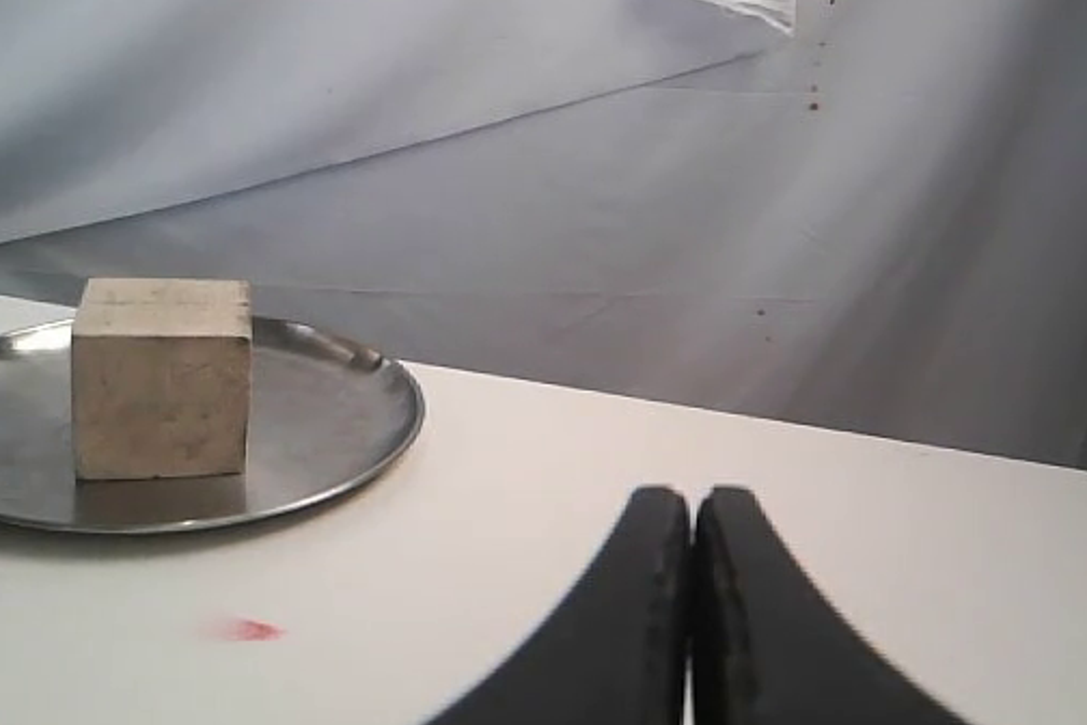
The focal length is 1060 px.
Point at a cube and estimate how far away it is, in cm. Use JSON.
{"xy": [158, 344], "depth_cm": 52.0}
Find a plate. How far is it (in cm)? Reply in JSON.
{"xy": [337, 417], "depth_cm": 63.5}
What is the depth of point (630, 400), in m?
0.723
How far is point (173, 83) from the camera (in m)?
1.168
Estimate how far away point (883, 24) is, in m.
1.174
